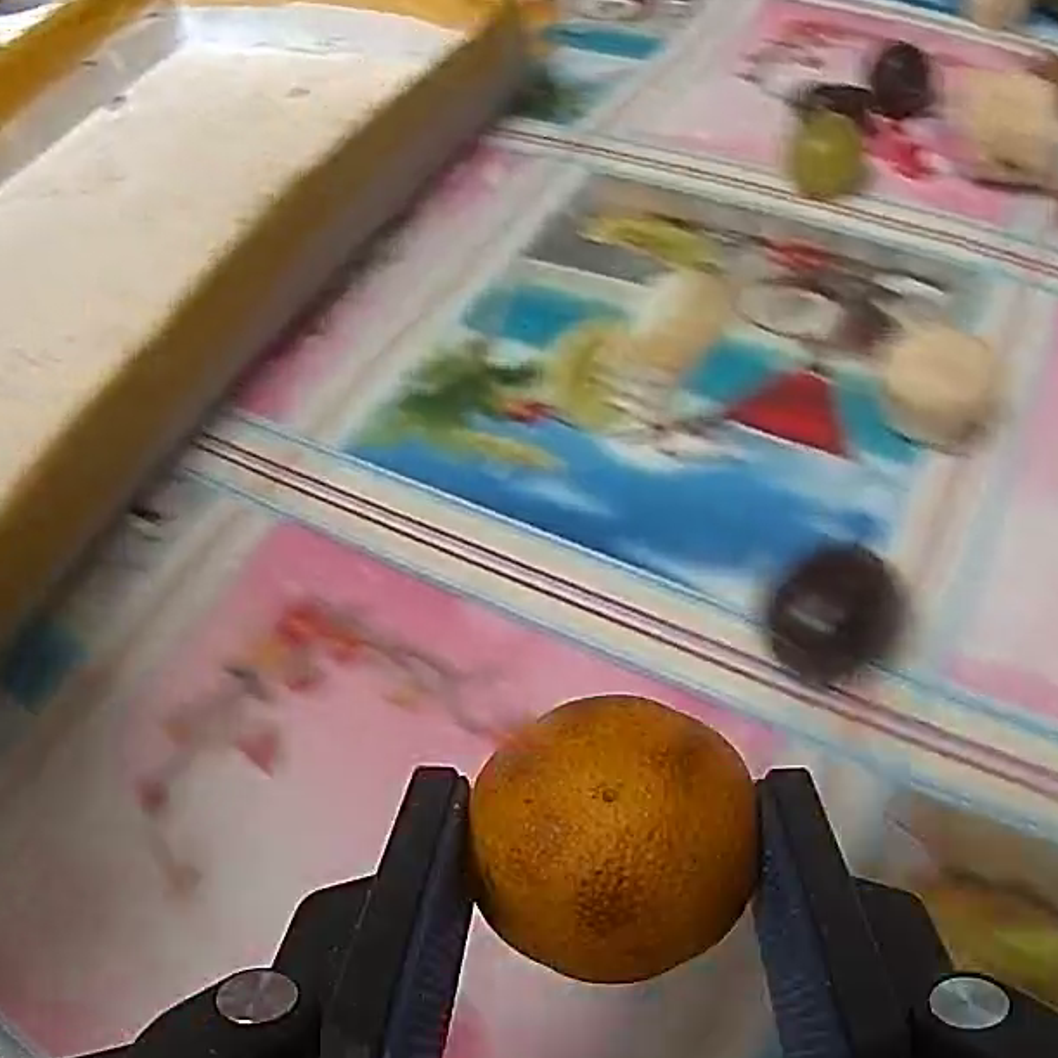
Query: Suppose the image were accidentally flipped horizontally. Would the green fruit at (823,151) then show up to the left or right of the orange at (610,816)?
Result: Left.
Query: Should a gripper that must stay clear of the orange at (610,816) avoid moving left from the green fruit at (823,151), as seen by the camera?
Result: Yes.
